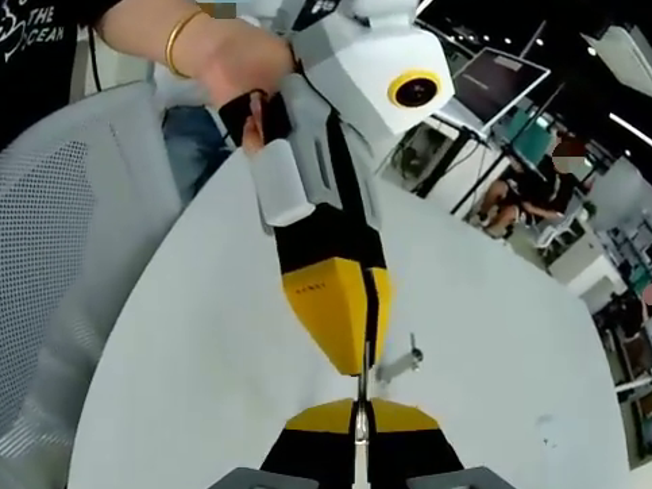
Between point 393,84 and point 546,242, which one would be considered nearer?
point 393,84

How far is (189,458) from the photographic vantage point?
0.155 meters

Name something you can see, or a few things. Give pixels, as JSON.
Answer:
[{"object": "thin cotter pin", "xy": [363, 377]}]

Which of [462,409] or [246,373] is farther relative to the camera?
[462,409]

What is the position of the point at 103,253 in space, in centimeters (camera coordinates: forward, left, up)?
(22.5, 22.7, -0.2)

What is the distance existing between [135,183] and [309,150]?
0.785 feet

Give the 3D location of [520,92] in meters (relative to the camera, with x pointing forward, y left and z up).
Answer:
(0.454, -0.413, 0.350)

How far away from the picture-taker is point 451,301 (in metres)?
0.393

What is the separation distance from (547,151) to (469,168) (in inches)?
25.95

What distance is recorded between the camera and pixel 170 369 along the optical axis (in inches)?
7.83

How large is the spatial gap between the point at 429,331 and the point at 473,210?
6.860 ft

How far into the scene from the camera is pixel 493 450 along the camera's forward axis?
9.42 inches

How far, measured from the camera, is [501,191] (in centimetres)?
189.0

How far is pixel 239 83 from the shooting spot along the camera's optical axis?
0.134 meters

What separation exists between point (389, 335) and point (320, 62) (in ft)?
0.932

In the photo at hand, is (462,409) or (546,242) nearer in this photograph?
(462,409)

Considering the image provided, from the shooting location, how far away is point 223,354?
228 mm

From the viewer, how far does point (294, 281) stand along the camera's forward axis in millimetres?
103
